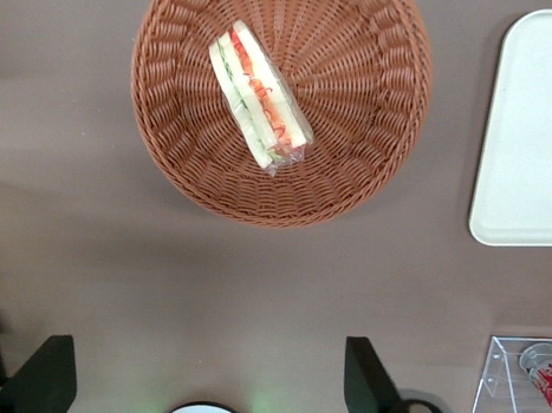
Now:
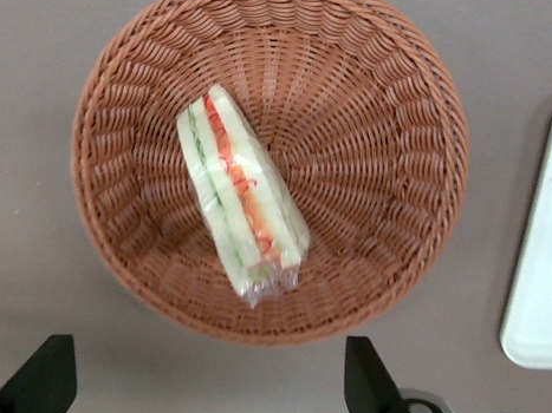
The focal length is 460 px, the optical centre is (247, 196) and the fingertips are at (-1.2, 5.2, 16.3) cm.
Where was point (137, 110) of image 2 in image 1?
[178, 45]
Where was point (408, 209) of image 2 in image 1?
[389, 115]
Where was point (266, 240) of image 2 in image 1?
[280, 128]
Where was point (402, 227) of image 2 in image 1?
[385, 129]
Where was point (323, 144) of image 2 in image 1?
[322, 66]
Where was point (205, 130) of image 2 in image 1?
[231, 55]
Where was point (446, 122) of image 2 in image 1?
[413, 41]
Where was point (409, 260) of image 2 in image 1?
[390, 154]
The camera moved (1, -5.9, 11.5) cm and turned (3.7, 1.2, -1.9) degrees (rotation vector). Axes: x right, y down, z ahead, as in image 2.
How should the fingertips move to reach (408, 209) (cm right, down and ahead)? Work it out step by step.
Match in image 1: (389, 115)
Lens distortion: small
Corrected for the turn = (389, 115) rotated by (-3.7, -1.2, 1.9) degrees = (379, 150)
Parallax in y = 150 - 209 = -59 px
Pixels from centre = 150 - 196 = -46 px
Depth = (focal length × move down - pixels from centre × move ahead) / parallax = (460 × (-5.9) - (-46) × 11.5) / (-59) = (-2714 - (-529)) / (-59) = -2185 / (-59) = 37.0 cm
Right of the camera = (x - centre x) × depth / focal length = (408 - 247) × 37.0 / 460 = 12.9 cm
Down from the camera = (y - centre y) × depth / focal length = (209 - 196) × 37.0 / 460 = 1.0 cm
From the fingertips = (right, down, depth) - fingertips = (12.9, 1.0, 37.0) - (-1.2, 5.2, 16.3) = (14.1, -4.2, 20.7) cm
Would the fingertips close on that exact spot? no
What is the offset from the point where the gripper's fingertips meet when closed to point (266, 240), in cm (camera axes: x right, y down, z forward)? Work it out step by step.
Match in image 1: (280, 128)
Lens distortion: small
Corrected for the turn = (280, 128) rotated by (-3.7, -1.2, 1.9) degrees = (272, 159)
Parallax in y = 159 - 240 = -81 px
Pixels from centre = 159 - 196 = -37 px
Depth = (focal length × move down - pixels from centre × move ahead) / parallax = (460 × (-5.9) - (-37) × 11.5) / (-81) = (-2714 - (-425.5)) / (-81) = -2288.5 / (-81) = 28.3 cm
Right of the camera = (x - centre x) × depth / focal length = (266 - 247) × 28.3 / 460 = 1.2 cm
Down from the camera = (y - centre y) × depth / focal length = (240 - 196) × 28.3 / 460 = 2.7 cm
From the fingertips = (right, down, depth) - fingertips = (1.2, 2.7, 28.3) - (-1.2, 5.2, 16.3) = (2.4, -2.5, 12.0) cm
Would the fingertips close on that exact spot? no
